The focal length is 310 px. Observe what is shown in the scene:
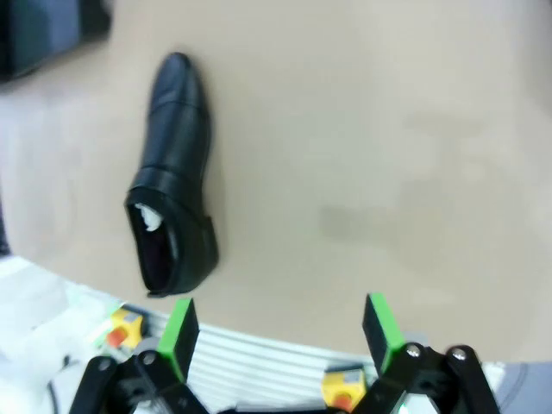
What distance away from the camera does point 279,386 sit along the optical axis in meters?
0.579

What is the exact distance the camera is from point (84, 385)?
0.074 m

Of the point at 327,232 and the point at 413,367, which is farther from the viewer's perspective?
the point at 327,232

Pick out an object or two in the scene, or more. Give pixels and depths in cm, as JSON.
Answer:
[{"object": "shoe", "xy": [172, 172], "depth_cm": 30.2}]

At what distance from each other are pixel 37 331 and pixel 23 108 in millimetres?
490

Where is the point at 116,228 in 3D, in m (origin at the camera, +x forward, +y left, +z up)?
(0.435, 0.244, -0.022)

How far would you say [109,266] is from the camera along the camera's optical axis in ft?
1.514

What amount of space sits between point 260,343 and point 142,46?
0.541m

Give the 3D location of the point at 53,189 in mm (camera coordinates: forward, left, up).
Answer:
(474, 411, 45)

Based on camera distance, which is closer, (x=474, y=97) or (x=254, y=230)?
(x=474, y=97)

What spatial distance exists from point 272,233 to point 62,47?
394 mm

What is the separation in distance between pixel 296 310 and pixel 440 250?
0.602 ft

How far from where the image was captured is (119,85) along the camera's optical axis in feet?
1.241

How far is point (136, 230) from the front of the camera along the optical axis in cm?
31.4

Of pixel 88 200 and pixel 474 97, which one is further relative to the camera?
pixel 88 200

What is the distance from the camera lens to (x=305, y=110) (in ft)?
1.023

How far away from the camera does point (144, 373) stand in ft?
0.274

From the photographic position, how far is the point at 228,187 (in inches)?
14.15
